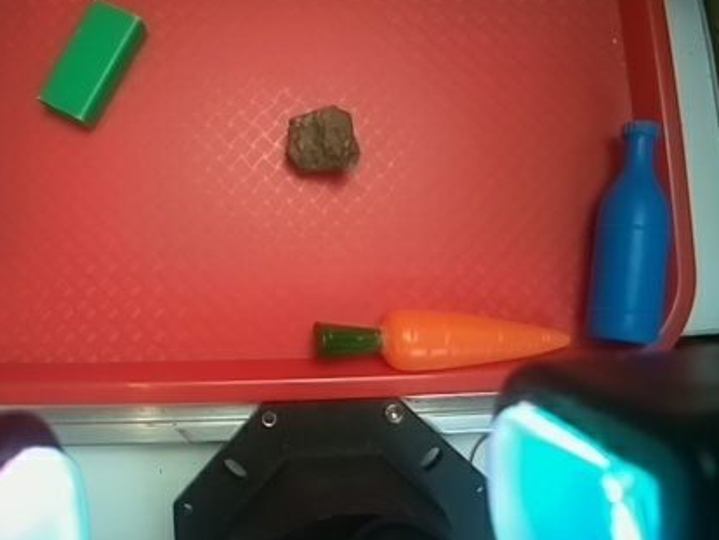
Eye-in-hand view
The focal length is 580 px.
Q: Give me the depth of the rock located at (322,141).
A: 28.4 cm
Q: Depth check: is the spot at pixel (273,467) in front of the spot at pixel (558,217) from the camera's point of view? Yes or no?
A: yes
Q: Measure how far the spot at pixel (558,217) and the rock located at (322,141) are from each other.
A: 12.9 cm
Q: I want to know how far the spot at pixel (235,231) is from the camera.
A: 28.7 cm
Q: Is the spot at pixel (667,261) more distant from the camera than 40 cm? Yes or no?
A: no
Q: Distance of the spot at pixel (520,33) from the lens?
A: 31.0 cm
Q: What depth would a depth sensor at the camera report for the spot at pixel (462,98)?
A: 30.4 cm
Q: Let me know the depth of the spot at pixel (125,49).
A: 27.4 cm
